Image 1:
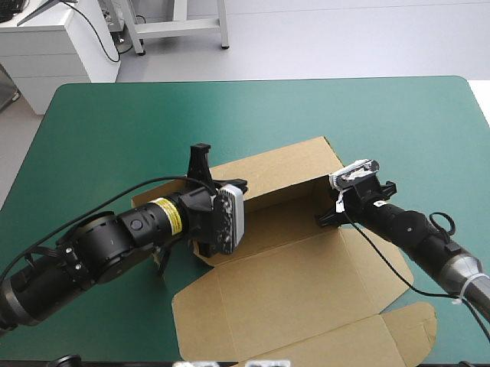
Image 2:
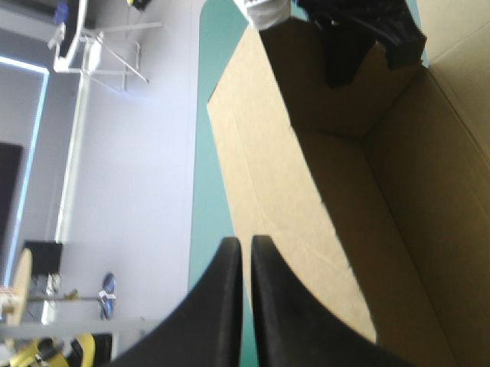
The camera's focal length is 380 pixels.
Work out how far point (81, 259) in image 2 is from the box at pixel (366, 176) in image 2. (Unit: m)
Somewhere around 4.03 meters.
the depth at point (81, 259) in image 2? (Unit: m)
About 3.88 meters.
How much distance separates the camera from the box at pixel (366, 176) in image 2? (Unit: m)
It's about 0.39 meters away.
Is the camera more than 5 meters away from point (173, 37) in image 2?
no
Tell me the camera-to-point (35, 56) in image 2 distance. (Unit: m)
4.32 meters, roughly.
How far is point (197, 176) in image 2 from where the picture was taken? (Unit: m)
0.74 meters or so.
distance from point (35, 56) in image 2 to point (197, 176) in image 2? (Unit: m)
4.41 meters
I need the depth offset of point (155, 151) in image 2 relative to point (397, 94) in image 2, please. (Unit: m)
2.57 meters more distance.
